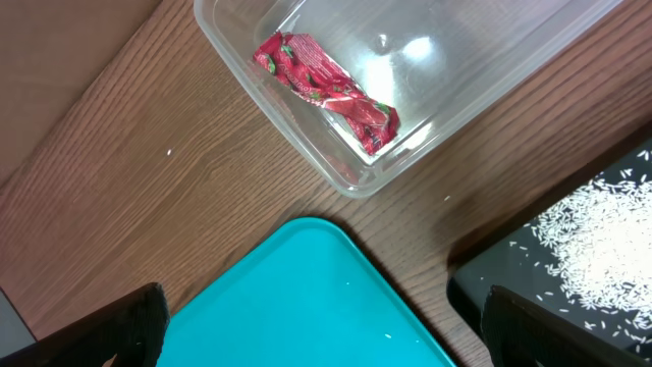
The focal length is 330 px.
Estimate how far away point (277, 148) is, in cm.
33.9
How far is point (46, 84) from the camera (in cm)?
33.8
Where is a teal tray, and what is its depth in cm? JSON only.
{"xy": [302, 307], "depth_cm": 35.4}
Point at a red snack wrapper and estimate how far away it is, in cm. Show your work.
Location: (290, 55)
Edges: (269, 38), (391, 138)
Size in pixels = sqrt((391 - 269)**2 + (138 - 38)**2) = 158 px
True size ~ 13.2 cm
Depth = focal length * true size / size in pixels = 330 * 13.2 / 158 = 27.6 cm
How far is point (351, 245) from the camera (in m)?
0.32
